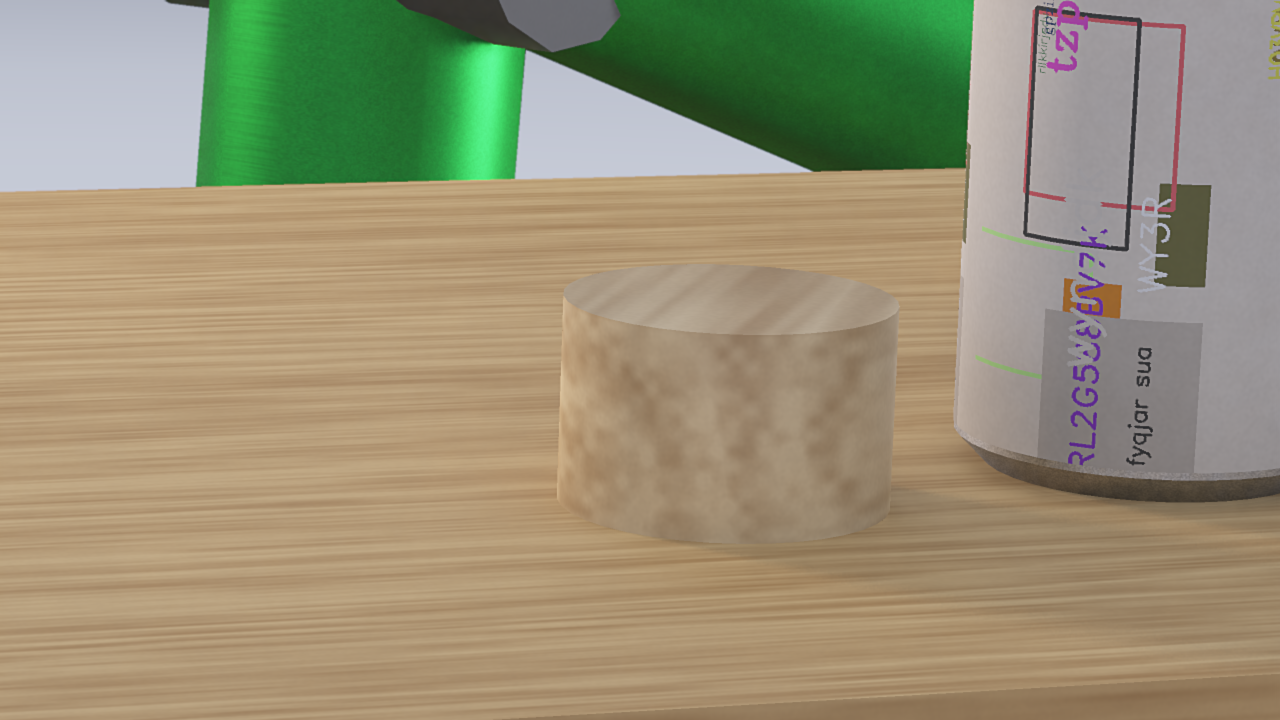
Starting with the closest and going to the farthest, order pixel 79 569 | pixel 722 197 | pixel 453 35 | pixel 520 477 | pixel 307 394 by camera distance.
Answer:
pixel 79 569 → pixel 520 477 → pixel 307 394 → pixel 722 197 → pixel 453 35

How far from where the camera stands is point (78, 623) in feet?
1.914

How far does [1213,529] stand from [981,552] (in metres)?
0.035

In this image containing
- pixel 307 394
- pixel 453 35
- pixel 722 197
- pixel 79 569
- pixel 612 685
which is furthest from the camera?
pixel 453 35

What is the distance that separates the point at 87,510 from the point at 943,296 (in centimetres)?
19.1

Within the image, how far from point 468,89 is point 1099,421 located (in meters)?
0.336

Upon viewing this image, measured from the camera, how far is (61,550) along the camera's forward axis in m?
0.615

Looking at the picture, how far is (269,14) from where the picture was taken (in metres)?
0.965

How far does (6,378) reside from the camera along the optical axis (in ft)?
2.311

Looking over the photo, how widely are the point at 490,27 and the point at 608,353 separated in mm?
335

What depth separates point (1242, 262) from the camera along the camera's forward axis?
64.8 centimetres

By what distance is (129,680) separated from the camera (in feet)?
1.842

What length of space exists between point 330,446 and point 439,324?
0.080 metres

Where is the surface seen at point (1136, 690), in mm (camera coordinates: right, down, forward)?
(57, 38, 575)

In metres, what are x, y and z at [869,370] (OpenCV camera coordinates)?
(0.029, 0.001, 0.634)

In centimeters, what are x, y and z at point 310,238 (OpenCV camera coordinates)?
(-5.3, -2.0, 80.9)

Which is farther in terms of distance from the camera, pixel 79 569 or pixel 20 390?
pixel 20 390

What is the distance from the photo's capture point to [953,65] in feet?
3.325

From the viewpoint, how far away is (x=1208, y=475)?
0.654m

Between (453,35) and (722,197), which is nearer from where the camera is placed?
(722,197)

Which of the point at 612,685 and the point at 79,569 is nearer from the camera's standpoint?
the point at 612,685

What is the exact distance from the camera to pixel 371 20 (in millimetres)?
960

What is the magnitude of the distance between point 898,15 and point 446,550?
40.4cm
